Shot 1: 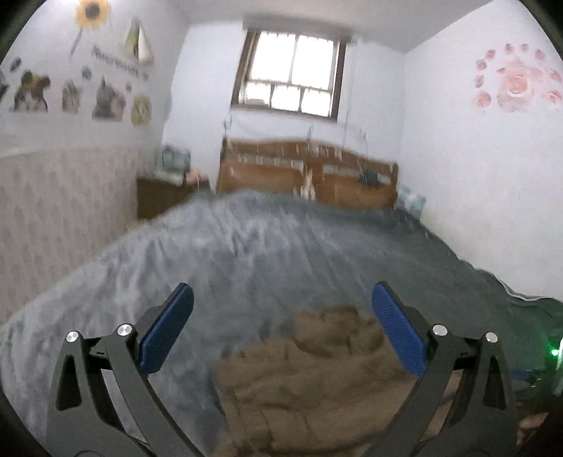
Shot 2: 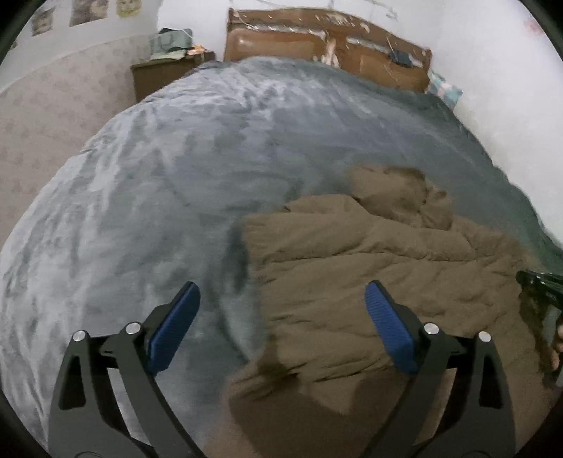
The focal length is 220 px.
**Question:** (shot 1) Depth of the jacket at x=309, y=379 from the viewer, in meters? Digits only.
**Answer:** 0.26

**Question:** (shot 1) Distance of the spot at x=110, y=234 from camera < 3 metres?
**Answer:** yes

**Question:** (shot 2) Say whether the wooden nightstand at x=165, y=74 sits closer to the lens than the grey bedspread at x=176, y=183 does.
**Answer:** no

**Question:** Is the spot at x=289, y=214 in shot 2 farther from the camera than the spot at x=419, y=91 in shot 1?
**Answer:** no

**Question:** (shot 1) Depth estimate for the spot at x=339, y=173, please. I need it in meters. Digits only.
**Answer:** 1.99

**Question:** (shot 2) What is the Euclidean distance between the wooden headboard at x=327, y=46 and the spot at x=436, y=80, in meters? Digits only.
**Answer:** 0.95

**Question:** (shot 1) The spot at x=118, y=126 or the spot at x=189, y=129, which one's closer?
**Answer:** spot at x=118, y=126

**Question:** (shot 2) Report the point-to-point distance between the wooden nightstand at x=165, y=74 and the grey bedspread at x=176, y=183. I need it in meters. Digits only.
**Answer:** 1.58

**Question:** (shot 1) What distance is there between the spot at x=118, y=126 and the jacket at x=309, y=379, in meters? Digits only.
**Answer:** 1.95

